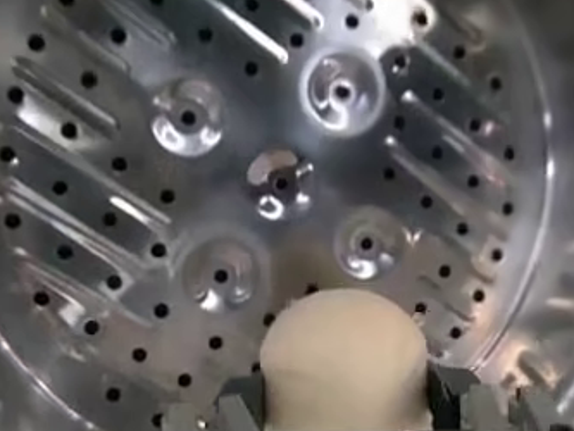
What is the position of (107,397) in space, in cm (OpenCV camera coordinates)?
(-8.0, 8.1, 25.3)

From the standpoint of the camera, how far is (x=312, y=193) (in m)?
0.265

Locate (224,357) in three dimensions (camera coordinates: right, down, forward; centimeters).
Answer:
(-2.9, 6.7, 26.6)

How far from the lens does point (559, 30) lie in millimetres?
252

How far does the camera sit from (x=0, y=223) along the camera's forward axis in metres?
0.248

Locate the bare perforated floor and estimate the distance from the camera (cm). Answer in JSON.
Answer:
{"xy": [111, 150], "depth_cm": 25.4}

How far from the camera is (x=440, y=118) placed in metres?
0.273

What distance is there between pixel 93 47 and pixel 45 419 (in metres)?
0.154

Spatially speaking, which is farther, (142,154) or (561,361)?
(142,154)

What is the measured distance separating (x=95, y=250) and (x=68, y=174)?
0.035m

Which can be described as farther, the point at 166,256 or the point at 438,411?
the point at 166,256

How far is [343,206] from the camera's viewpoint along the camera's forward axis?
267 mm

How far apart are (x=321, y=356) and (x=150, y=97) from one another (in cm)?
13.3

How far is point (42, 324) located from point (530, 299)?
0.224m

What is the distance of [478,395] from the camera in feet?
0.623

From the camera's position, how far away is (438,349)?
277 millimetres

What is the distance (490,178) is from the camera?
0.279 metres

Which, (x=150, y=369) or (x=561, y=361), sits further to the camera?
(x=150, y=369)
